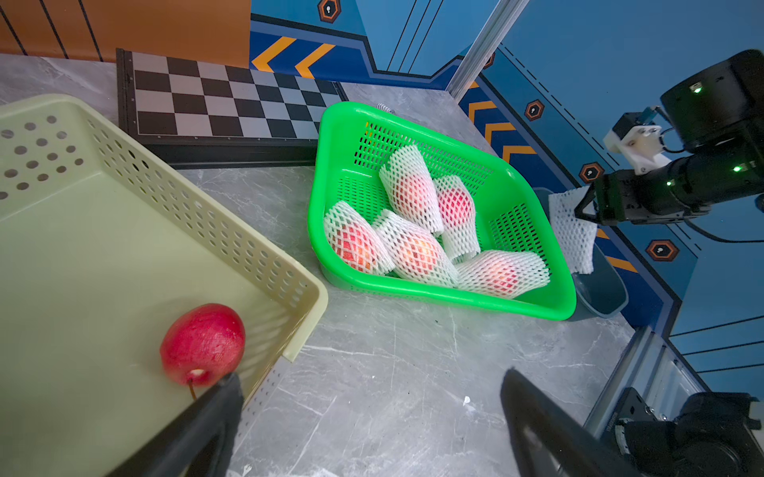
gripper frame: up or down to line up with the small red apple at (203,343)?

Down.

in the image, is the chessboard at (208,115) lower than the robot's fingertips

No.

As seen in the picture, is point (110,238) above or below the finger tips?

Above.

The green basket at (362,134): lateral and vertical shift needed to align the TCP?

1.7cm to the left and 3.1cm up.

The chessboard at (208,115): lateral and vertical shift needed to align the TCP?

21.2cm to the left and 6.1cm up.

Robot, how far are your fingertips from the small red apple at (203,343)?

Roughly 17.2cm.

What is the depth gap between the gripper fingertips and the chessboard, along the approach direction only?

30.9cm forward.

